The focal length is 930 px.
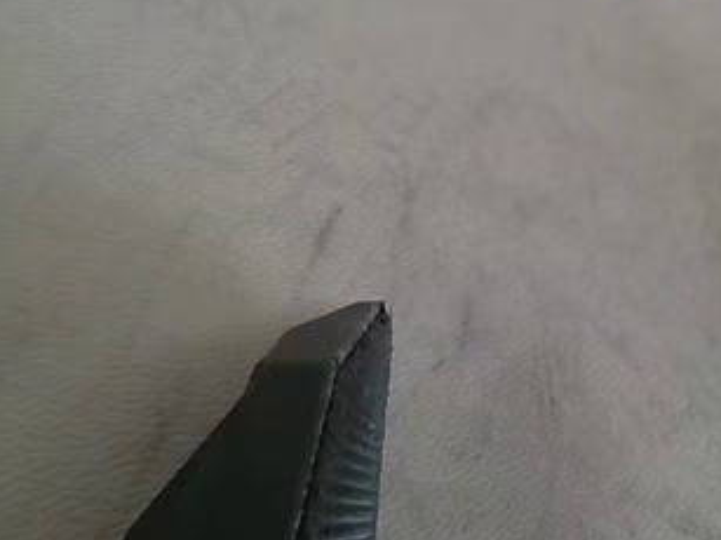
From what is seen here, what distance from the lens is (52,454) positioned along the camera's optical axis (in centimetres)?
8.0

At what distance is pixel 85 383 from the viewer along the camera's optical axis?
3.31 inches

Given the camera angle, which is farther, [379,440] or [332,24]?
[332,24]

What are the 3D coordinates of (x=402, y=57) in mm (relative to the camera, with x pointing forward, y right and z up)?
(132, 6, 30)

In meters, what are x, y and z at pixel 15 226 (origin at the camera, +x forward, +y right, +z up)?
(0.091, -0.032, 0.004)

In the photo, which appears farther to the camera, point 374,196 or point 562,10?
point 562,10

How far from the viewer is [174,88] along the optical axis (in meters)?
0.109

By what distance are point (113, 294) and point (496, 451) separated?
0.042 metres

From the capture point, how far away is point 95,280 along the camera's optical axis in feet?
0.297

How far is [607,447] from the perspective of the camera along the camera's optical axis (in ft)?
0.350

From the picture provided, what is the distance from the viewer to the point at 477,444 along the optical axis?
9.8 centimetres

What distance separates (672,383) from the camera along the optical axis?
0.118 m

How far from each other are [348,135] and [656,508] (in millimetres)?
59

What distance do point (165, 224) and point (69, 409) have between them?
2.3 centimetres

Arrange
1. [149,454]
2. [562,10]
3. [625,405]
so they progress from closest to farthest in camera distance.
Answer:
1. [149,454]
2. [625,405]
3. [562,10]

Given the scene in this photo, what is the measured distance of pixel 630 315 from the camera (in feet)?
0.405

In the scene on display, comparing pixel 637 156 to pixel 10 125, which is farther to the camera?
pixel 637 156

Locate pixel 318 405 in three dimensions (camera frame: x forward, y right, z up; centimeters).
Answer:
(8.6, -0.4, -1.2)

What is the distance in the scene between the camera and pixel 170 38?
112 mm

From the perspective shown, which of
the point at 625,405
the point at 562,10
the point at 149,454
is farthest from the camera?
the point at 562,10

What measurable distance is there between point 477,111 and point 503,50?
0.017m

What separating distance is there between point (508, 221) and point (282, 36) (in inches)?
1.51

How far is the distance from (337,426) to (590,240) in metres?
0.056
